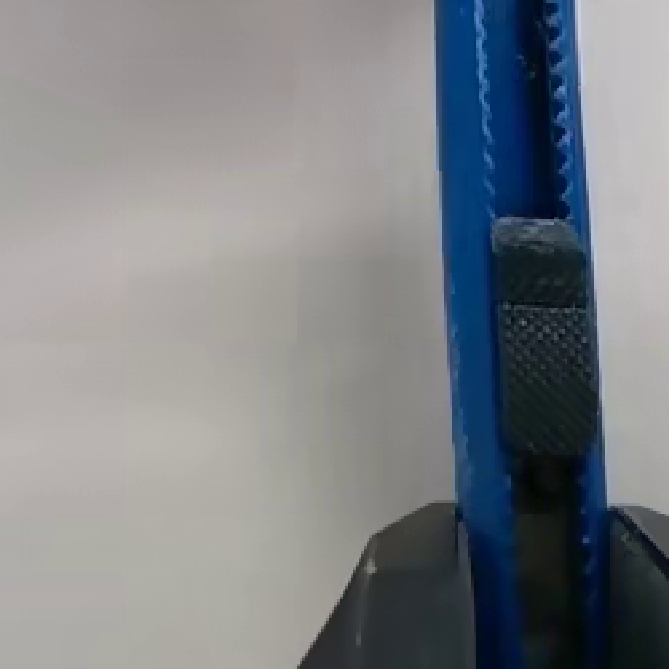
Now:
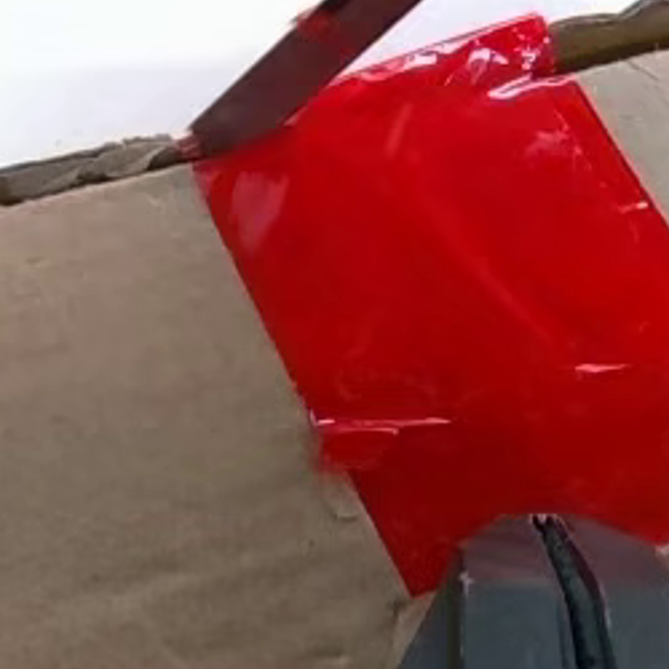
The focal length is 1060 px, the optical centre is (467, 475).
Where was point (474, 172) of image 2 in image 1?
out of view
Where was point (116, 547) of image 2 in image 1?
out of view
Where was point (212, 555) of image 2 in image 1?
out of view
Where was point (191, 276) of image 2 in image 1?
out of view
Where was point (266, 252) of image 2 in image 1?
out of view
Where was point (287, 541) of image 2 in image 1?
out of view
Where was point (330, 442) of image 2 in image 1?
out of view
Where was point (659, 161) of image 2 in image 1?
out of view
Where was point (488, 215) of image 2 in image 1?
out of view
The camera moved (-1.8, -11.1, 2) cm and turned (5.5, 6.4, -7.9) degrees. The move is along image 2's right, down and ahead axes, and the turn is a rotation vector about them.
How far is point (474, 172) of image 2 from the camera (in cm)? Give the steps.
Same point in image 1: out of view, so can't triangulate
Depth by eye ≈ 13.3 cm
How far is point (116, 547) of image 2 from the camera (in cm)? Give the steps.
Same point in image 1: out of view, so can't triangulate
Depth by eye ≈ 10.1 cm
